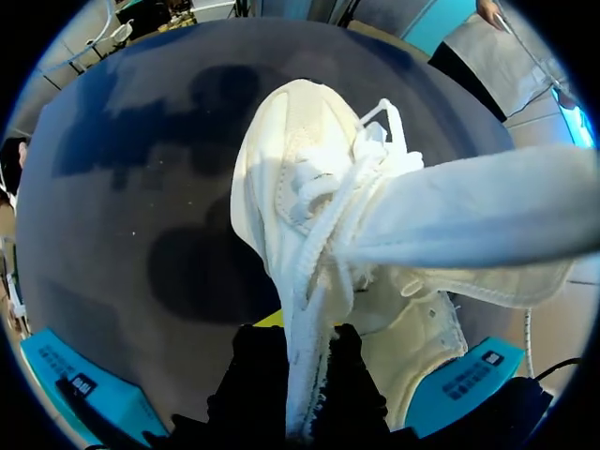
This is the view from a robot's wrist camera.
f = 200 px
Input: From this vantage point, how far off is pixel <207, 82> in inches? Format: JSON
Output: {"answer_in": 7.2}
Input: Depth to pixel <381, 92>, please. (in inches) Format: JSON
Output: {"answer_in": 8.7}
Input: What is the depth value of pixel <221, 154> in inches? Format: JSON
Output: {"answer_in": 7.4}
